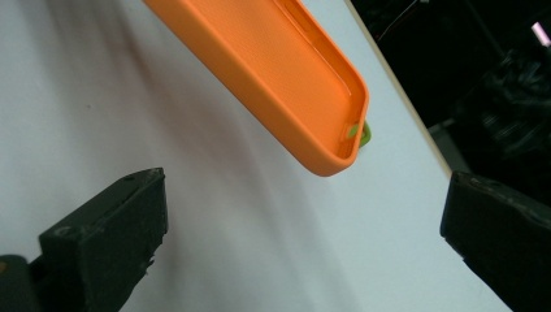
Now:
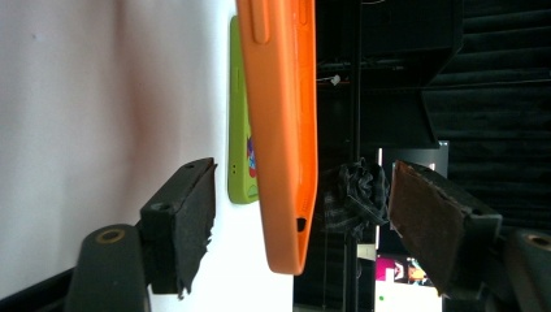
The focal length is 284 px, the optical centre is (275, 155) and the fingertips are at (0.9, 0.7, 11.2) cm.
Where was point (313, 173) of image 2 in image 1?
[360, 83]
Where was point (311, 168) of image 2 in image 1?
[355, 79]
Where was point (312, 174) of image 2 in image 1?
[359, 84]
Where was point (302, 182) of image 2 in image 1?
[351, 94]
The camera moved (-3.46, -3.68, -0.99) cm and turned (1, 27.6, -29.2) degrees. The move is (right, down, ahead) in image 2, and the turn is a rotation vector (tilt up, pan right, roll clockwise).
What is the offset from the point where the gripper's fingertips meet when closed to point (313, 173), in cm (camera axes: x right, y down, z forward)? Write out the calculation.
In image 1: (360, 83)
Lens distortion: small
With the camera's turn undone = (360, 83) rotated by (-1, -27.6, 29.2) degrees = (248, 106)
Shift in y = 106 - 173 = -67 px
Pixels from centre = 106 - 155 = -49 px
Depth = (focal length × move down - pixels from centre × move ahead) / shift = (284 × (-3.68) - (-49) × (-0.99)) / (-67) = (-1045.12 - 48.51) / (-67) = -1093.63 / (-67) = 16.3 cm
Right of the camera = (x - centre x) × depth / focal length = (313 - 275) × 16.3 / 284 = 2.2 cm
Down from the camera = (y - centre y) × depth / focal length = (173 - 155) × 16.3 / 284 = 1.0 cm
Offset = (right, down, depth) - fingertips = (2.2, 1.0, 16.3) - (0.9, 0.7, 11.2) = (1.3, 0.3, 5.1) cm
Is that point where the fingertips would close? no
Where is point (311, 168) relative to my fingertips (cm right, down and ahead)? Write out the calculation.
In image 1: (355, 79)
Lens distortion: small
With the camera's turn undone = (355, 79) rotated by (-1, -27.6, 29.2) degrees = (246, 100)
Shift in y = 100 - 168 = -68 px
Pixels from centre = 100 - 155 = -55 px
Depth = (focal length × move down - pixels from centre × move ahead) / shift = (284 × (-3.68) - (-55) × (-0.99)) / (-68) = (-1045.12 - 54.45) / (-68) = -1099.57 / (-68) = 16.2 cm
Right of the camera = (x - centre x) × depth / focal length = (311 - 275) × 16.2 / 284 = 2.1 cm
Down from the camera = (y - centre y) × depth / focal length = (168 - 155) × 16.2 / 284 = 0.7 cm
Offset = (right, down, depth) - fingertips = (2.1, 0.7, 16.2) - (0.9, 0.7, 11.2) = (1.2, 0.0, 5.0) cm
Is that point where the fingertips would close? no
